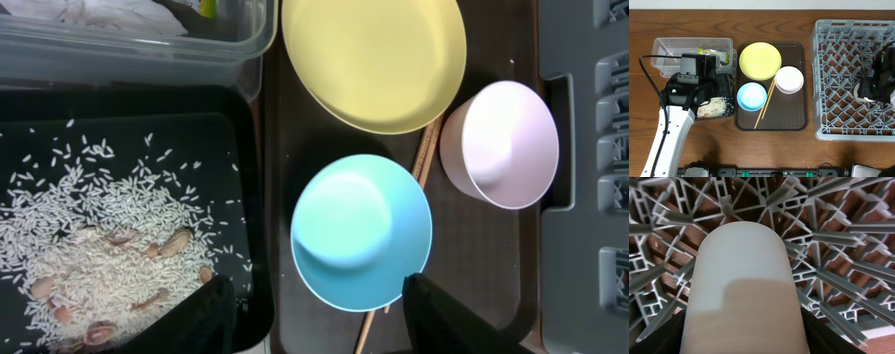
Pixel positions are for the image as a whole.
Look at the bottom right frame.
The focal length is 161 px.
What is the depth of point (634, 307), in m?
0.216
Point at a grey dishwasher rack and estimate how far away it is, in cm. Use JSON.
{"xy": [643, 250], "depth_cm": 20.8}
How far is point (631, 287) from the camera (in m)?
0.145
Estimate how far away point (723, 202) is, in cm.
19.5
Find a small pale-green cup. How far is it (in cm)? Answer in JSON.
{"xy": [743, 290], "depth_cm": 7.4}
